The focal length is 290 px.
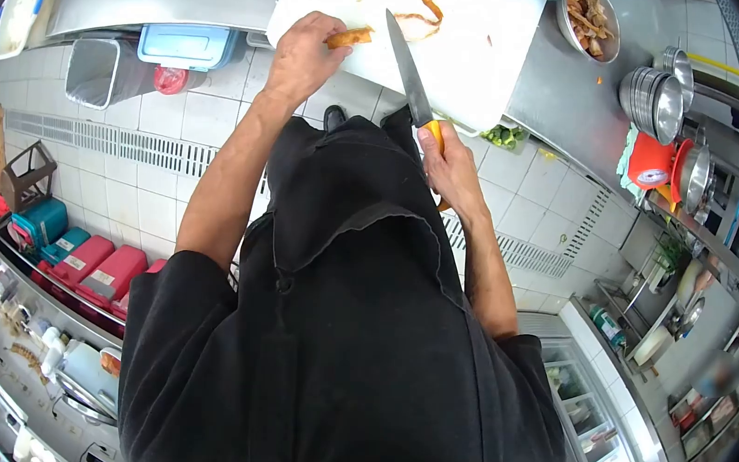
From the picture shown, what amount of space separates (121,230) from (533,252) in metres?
2.83

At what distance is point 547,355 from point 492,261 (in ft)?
8.48

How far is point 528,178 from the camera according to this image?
1.44 m

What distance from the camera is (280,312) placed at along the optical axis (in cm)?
20.6

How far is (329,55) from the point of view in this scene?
0.31m

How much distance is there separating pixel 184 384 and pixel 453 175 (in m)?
0.36

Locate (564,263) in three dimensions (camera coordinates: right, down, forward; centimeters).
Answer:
(155.1, 26.1, 187.4)

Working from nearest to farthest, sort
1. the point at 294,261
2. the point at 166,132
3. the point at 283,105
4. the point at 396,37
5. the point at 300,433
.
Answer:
the point at 300,433
the point at 294,261
the point at 283,105
the point at 396,37
the point at 166,132

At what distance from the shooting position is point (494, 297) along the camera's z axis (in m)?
0.37

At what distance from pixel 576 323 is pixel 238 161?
2756 mm

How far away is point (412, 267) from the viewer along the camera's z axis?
0.29 m

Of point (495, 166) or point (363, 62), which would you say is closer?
point (363, 62)

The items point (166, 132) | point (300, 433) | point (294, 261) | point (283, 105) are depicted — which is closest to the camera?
point (300, 433)

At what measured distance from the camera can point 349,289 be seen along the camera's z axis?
24.5 centimetres

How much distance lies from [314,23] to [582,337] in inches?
108.56

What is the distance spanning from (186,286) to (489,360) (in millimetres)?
298

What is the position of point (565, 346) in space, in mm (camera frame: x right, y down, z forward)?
(1684, 986, 1874)

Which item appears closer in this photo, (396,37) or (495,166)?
(396,37)

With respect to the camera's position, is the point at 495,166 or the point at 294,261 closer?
the point at 294,261

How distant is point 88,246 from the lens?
55.27 inches

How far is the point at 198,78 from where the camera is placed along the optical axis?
99.8cm

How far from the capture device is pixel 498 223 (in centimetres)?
160.8

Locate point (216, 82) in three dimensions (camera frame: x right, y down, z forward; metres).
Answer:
(-0.705, -0.693, 1.057)
